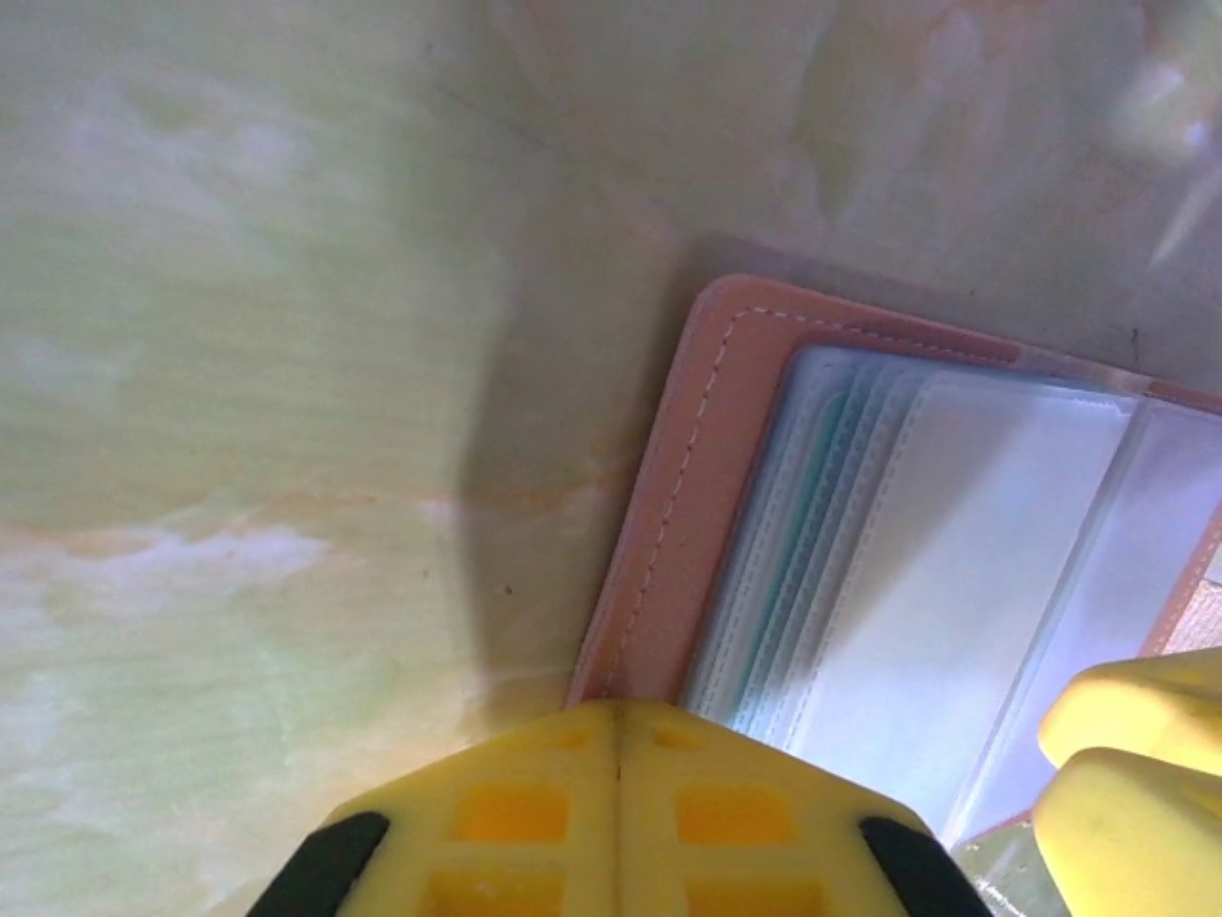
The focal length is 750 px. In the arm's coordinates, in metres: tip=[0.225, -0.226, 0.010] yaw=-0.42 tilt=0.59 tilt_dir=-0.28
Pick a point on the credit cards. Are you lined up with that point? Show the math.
Credit cards: at (816, 507)
Going straight down, the gripper lands at: (619, 692)
Offset right in the picture ≈ 0.020 m
Offset up in the picture ≈ 0.026 m
Picture right, in the arm's axes = (cos(yaw), sin(yaw)) = (cos(-0.42), sin(-0.42)) = (0.913, -0.408)
Picture up, in the arm's axes = (-sin(yaw), cos(yaw)) = (0.408, 0.913)
Move = offset right · picture right + offset up · picture up = 0.020 · (0.913, -0.408) + 0.026 · (0.408, 0.913) = (0.029, 0.016) m
New position = tip + move = (0.225, -0.226) + (0.029, 0.016) = (0.254, -0.210) m
Length of the move = √(0.029² + 0.016²) = 0.033 m
Lined up (within 0.02 m)? 0.033 ≥ 0.02, so no
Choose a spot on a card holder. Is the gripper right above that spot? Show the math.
Card holder: at (673, 478)
Going straight down, the gripper lands at: (619, 692)
Offset right in the picture ≈ 0.004 m
Offset up in the picture ≈ 0.031 m
Picture right, in the arm's axes = (cos(yaw), sin(yaw)) = (cos(-0.42), sin(-0.42)) = (0.913, -0.408)
Picture up, in the arm's axes = (-sin(yaw), cos(yaw)) = (0.408, 0.913)
Move = offset right · picture right + offset up · picture up = 0.004 · (0.913, -0.408) + 0.031 · (0.408, 0.913) = (0.016, 0.027) m
New position = tip + move = (0.225, -0.226) + (0.016, 0.027) = (0.241, -0.199) m
Length of the move = √(0.016² + 0.027²) = 0.031 m
Lined up (within 0.02 m)? 0.031 ≥ 0.02, so no
